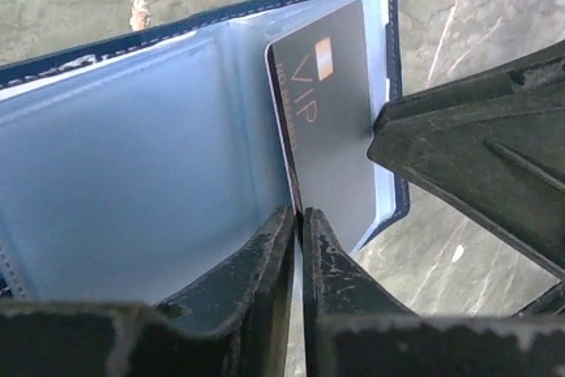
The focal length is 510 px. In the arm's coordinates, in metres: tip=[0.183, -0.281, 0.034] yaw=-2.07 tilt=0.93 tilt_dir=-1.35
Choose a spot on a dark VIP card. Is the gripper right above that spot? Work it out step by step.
Dark VIP card: pixel (316, 65)
Spot straight below the gripper: (281, 206)
Offset right in the image ≈ 0.011 m
Offset up in the image ≈ 0.043 m
Image right, in the arm's axes = (cos(yaw), sin(yaw)) = (cos(-2.07), sin(-2.07)) = (-0.479, -0.878)
Image up, in the arm's axes = (-sin(yaw), cos(yaw)) = (0.878, -0.479)
Move = offset right × image right + offset up × image up = 0.011 × (-0.479, -0.878) + 0.043 × (0.878, -0.479) = (0.032, -0.030) m
Goal = tip + move = (0.183, -0.281) + (0.032, -0.030) = (0.215, -0.311) m
Length of the move = √(0.032² + (-0.030)²) = 0.044 m
Lined up (within 0.02 m)? 0.044 ≥ 0.02, so no
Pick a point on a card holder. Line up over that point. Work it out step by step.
Card holder: pixel (105, 175)
Spot straight below the gripper: (281, 206)
Offset right in the image ≈ -0.052 m
Offset up in the image ≈ 0.023 m
Image right, in the arm's axes = (cos(yaw), sin(yaw)) = (cos(-2.07), sin(-2.07)) = (-0.479, -0.878)
Image up, in the arm's axes = (-sin(yaw), cos(yaw)) = (0.878, -0.479)
Move = offset right × image right + offset up × image up = -0.052 × (-0.479, -0.878) + 0.023 × (0.878, -0.479) = (0.045, 0.035) m
Goal = tip + move = (0.183, -0.281) + (0.045, 0.035) = (0.228, -0.246) m
Length of the move = √(0.045² + 0.035²) = 0.057 m
Lined up already (within 0.02 m)? 0.057 ≥ 0.02, so no
